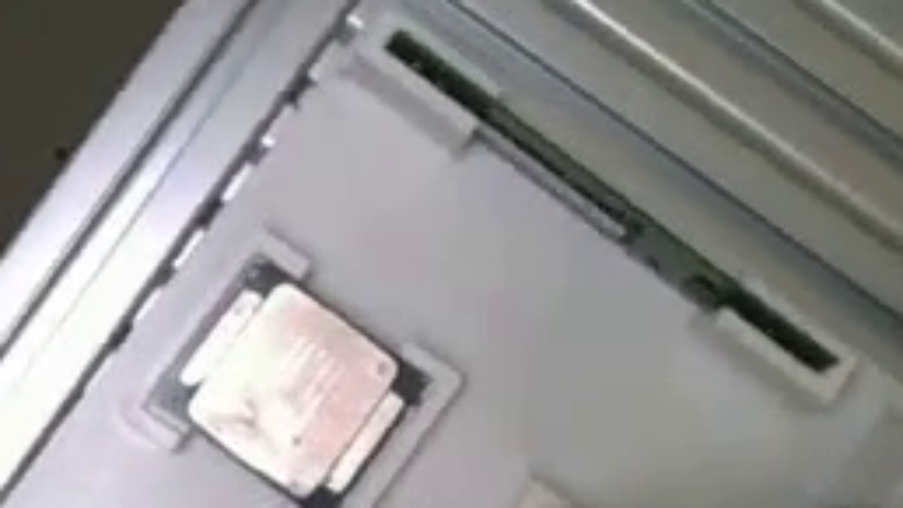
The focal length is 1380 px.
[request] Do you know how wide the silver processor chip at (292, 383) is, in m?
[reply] 0.049
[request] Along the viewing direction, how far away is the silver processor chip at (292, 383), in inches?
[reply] 13.3
